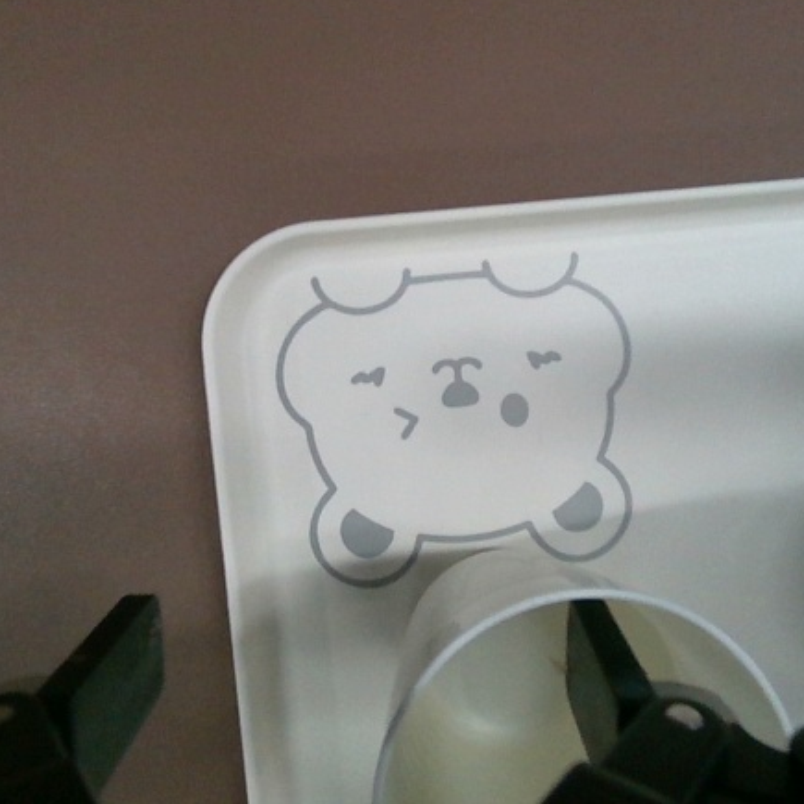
Laterally, the cup at (483, 725) lies away from the gripper tips by 31 millimeters right.
To land the fingertips on the tray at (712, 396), translate the gripper 100 millimeters right, 50 millimeters up and 51 millimeters forward.
Pointing the TCP at the cup at (483, 725) means moving it in the image down.
Looking down the gripper's axis, the fingertips are behind the cup at (483, 725) by 34 millimeters.
